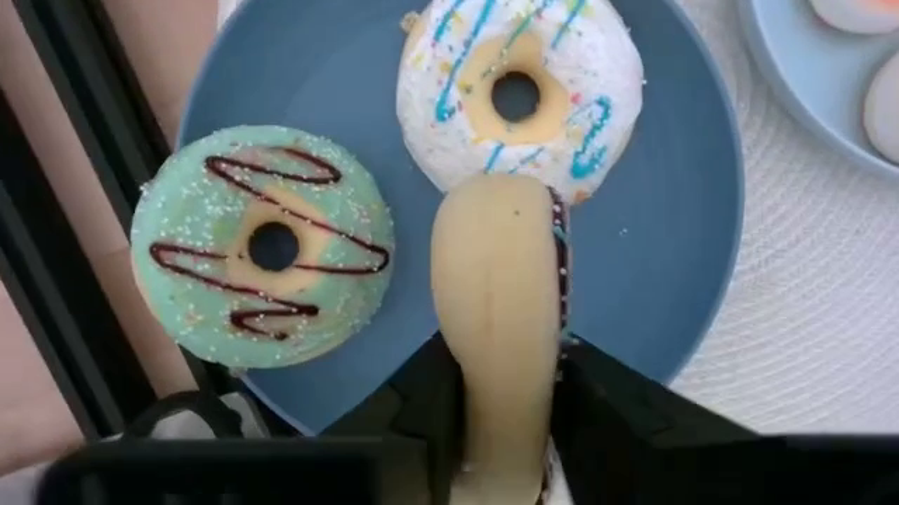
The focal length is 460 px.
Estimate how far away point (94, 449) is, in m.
0.035
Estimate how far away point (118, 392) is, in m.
0.197
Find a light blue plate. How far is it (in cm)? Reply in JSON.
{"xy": [301, 68], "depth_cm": 16.2}
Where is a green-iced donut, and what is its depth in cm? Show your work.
Pixel: (254, 314)
Edges: (146, 301), (378, 190)
Size in pixels = sqrt((378 - 146)^2 + (301 - 190)^2) = 257 px
Physical size ≈ 8.3 cm
Distance = focal length * physical size / size in pixels = 460 * 8.3 / 257 = 14.9 cm
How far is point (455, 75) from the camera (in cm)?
15.3
